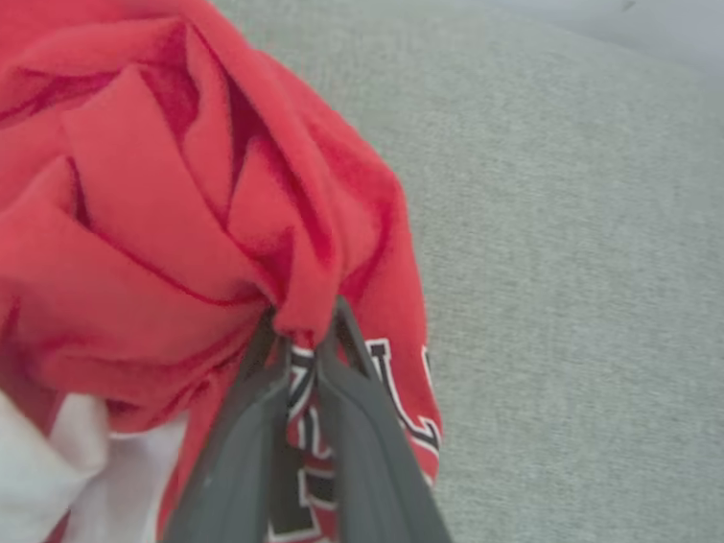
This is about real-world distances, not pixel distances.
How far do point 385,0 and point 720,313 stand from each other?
0.19 m

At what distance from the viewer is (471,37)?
0.692 feet

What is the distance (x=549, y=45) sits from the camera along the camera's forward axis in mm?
223

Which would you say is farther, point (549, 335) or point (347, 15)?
point (347, 15)

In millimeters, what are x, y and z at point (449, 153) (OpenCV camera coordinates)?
(33, -46, 186)

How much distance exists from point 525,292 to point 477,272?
1.9 cm

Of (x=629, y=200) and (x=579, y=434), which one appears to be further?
(x=629, y=200)

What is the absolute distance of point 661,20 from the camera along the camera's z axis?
38.8cm

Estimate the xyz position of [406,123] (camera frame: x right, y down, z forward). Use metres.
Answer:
(0.016, -0.058, 0.185)

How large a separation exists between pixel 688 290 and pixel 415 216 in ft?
0.37

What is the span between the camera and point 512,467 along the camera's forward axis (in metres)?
0.16

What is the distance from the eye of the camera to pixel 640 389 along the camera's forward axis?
0.18 meters

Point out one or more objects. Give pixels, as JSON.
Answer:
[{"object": "garment", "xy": [148, 214]}]

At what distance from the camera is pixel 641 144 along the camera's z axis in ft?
0.71

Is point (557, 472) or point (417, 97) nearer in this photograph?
point (557, 472)

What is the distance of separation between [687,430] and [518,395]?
6.7 cm

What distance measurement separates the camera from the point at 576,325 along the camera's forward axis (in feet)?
0.59

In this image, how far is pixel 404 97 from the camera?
189 millimetres
